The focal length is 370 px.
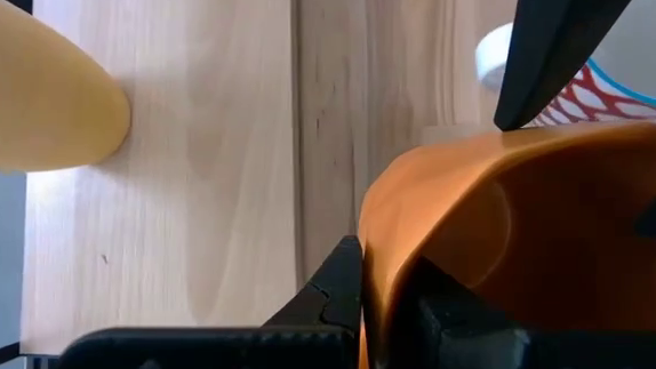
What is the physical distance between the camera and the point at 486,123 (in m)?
0.253

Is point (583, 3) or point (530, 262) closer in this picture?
point (583, 3)

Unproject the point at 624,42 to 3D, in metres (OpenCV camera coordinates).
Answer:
(0.130, -0.062, 0.157)

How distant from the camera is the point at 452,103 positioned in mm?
260

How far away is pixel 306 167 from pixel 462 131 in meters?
0.114

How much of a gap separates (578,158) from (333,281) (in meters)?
0.077

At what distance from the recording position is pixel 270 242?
9.03 inches

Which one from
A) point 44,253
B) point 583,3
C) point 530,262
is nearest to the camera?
point 583,3

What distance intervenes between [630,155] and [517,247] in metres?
0.064

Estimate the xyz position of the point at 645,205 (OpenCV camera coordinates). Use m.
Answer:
(0.080, 0.005, 0.089)

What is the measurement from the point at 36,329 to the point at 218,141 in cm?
18.0

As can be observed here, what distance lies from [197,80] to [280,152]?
0.255ft

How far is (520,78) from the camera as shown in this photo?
78 mm

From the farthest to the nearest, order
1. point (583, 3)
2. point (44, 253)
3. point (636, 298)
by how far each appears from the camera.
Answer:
1. point (44, 253)
2. point (636, 298)
3. point (583, 3)

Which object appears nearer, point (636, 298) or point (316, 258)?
point (636, 298)

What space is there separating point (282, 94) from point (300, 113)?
4.4 cm

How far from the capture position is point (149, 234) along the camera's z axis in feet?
0.807

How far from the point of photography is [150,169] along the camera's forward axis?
0.251m

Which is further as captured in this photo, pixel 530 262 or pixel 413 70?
pixel 413 70

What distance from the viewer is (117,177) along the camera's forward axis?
0.837 ft

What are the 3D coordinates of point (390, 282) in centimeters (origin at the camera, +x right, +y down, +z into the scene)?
(1.2, 1.9, 7.0)

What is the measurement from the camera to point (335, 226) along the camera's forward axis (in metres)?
0.267

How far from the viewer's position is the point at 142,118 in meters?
0.256
